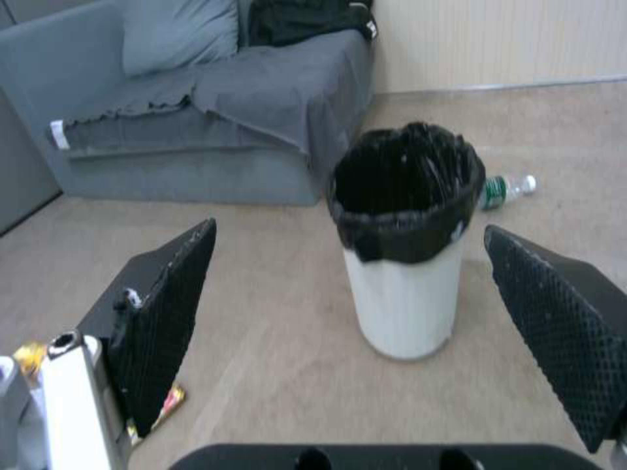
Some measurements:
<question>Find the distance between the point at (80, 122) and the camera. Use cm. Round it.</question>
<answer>Seen from the camera, the point at (80, 122) lies at a depth of 120 cm.</answer>
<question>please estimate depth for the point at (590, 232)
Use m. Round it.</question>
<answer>The point at (590, 232) has a depth from the camera of 0.70 m.</answer>
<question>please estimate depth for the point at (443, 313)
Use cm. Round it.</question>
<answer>From the viewpoint of this photo, the point at (443, 313) is 55 cm away.</answer>
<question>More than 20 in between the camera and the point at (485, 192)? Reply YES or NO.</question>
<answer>YES</answer>
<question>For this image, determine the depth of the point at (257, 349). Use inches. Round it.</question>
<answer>The point at (257, 349) has a depth from the camera of 28 in.</answer>
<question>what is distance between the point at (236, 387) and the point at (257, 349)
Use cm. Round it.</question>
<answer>The Euclidean distance from the point at (236, 387) to the point at (257, 349) measures 8 cm.</answer>
